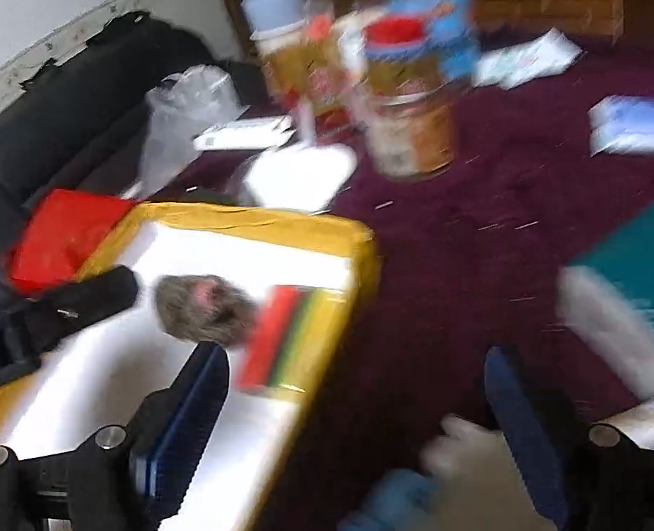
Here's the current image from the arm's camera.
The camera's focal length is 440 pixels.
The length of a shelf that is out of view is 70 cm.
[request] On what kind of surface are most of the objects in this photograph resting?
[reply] Most of the objects rest on a surface covered with dark maroon or purple fabric.
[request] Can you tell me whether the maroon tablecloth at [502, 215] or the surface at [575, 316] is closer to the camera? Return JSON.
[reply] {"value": "surface at [575, 316]"}
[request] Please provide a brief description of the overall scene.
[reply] The photograph shows a cluttered surface covered in dark fabric, with a yellow-edged box or tray with a white interior at the left. Inside it are a fuzzy grey-brown object and a set of coloured strips, while jars and containers stand towards the back. Black gripper parts with dark blue pads are visible in the foreground.
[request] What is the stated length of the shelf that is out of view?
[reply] 70 cm
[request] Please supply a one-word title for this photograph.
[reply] Clutter
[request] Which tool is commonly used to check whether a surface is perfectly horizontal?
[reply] A spirit level
